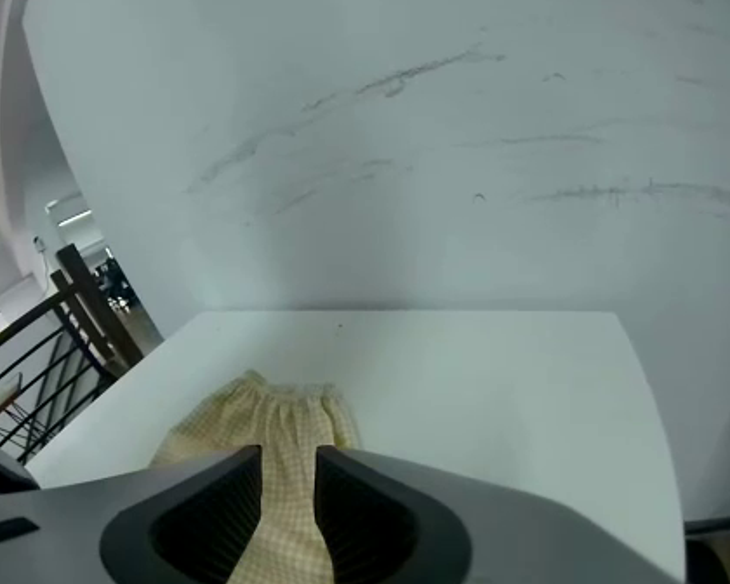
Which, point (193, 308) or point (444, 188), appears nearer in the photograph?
point (444, 188)

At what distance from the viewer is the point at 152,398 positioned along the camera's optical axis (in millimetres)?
319

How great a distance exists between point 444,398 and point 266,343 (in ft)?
0.930

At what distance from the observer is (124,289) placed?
3.572 m

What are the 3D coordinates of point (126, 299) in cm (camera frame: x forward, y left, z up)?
(362.4, 445.2, -7.8)

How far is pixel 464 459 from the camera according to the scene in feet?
0.617

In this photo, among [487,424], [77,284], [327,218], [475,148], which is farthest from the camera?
[77,284]

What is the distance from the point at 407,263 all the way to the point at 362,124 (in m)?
0.188

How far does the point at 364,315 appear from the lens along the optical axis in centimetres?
40.8

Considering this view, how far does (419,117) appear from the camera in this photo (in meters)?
0.282

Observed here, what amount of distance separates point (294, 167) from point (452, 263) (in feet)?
0.833

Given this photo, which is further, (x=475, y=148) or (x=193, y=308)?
(x=193, y=308)

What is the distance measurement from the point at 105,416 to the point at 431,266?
0.604 meters

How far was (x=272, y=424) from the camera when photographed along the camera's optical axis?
0.214m

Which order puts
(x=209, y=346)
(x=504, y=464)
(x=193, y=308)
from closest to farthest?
(x=504, y=464), (x=209, y=346), (x=193, y=308)

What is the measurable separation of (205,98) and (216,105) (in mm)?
27

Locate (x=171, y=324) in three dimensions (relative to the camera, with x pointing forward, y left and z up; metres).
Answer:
(0.724, 0.651, -0.105)

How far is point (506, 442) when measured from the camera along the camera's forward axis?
7.59 inches

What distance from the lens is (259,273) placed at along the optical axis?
18.60 inches

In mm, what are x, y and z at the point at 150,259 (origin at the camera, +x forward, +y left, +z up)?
(587, 605, 106)

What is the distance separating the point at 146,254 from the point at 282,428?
0.709 metres

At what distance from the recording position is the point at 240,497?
0.225 ft

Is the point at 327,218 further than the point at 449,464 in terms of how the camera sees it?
Yes
